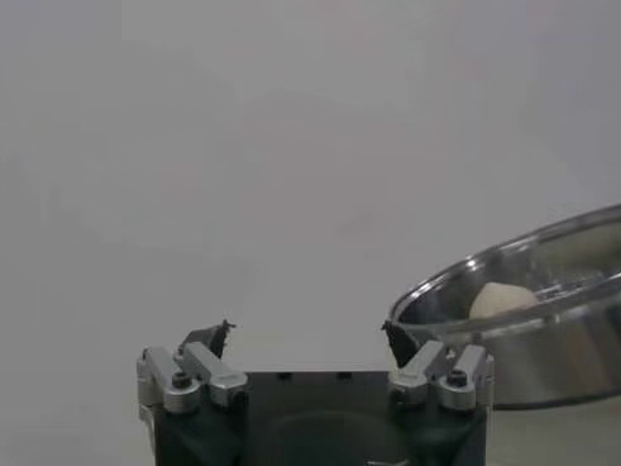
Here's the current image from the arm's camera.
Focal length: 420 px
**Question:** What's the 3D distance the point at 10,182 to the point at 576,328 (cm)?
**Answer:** about 68.4 cm

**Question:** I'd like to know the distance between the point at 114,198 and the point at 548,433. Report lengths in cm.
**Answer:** about 58.0 cm

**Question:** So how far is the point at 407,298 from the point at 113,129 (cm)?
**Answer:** about 47.8 cm

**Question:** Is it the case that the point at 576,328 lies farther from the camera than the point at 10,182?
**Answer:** no

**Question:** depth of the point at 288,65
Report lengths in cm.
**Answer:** about 66.2 cm

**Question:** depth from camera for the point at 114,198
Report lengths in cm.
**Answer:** about 59.8 cm

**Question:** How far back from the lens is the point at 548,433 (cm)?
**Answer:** about 31.3 cm

